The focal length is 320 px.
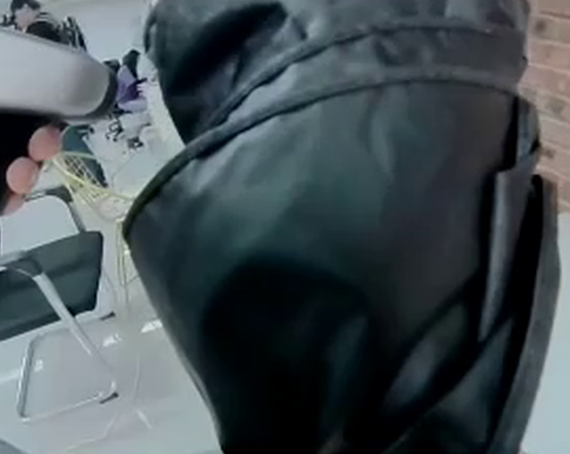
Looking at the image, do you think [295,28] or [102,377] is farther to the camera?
[102,377]

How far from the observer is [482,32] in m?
0.06

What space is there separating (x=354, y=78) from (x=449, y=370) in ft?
0.21

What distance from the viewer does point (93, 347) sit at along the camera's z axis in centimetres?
95.0

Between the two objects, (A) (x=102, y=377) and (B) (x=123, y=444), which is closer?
(B) (x=123, y=444)

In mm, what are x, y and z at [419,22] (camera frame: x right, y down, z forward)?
(25, -44, 58)

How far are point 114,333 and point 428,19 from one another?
153.5cm

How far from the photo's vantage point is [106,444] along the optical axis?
85.9 cm

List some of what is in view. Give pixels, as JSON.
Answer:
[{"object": "umbrella", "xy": [327, 263]}]

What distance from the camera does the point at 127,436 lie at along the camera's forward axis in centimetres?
88.7

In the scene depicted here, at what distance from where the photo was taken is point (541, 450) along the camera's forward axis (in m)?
0.17

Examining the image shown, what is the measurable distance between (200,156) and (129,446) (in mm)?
1153

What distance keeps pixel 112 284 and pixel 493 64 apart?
1.67 m

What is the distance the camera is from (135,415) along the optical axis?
37.74 inches

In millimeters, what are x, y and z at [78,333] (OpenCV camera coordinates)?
(-625, 286, 877)

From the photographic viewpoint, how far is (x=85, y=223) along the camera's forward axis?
1.24 meters

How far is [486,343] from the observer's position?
2.25 inches
